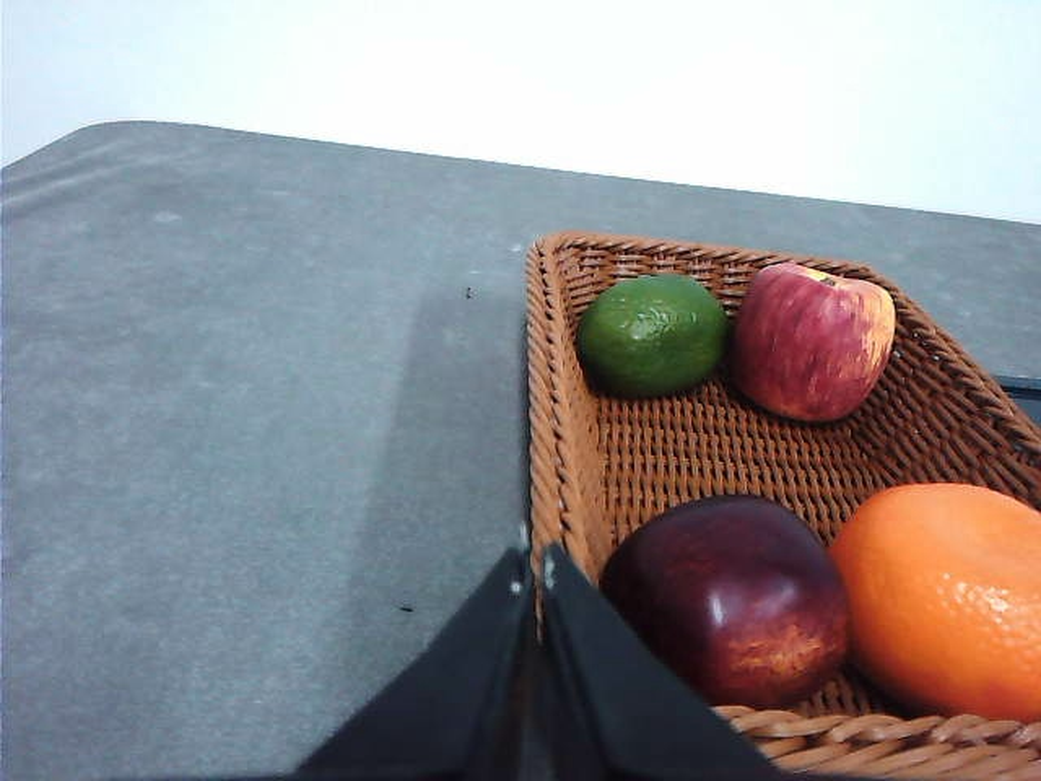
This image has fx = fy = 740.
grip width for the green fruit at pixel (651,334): 7.3 centimetres
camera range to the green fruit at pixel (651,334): 33.3 centimetres
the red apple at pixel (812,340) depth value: 32.5 centimetres
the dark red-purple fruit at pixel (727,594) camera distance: 19.0 centimetres
